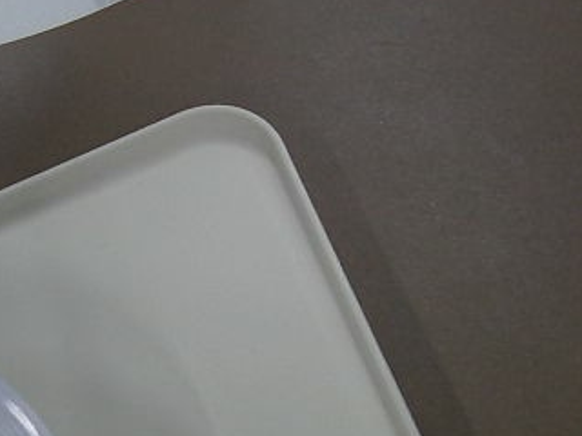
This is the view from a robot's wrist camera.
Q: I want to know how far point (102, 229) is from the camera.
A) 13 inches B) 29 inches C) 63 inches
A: A
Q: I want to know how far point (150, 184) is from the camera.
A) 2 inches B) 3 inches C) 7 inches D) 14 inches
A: D
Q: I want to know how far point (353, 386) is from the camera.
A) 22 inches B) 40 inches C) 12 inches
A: C
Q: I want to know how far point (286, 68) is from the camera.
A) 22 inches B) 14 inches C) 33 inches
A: B
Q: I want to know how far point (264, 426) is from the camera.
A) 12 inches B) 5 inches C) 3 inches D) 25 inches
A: A
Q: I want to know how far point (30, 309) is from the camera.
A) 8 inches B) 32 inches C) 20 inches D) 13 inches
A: D
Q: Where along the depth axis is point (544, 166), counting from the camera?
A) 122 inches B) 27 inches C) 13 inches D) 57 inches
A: C
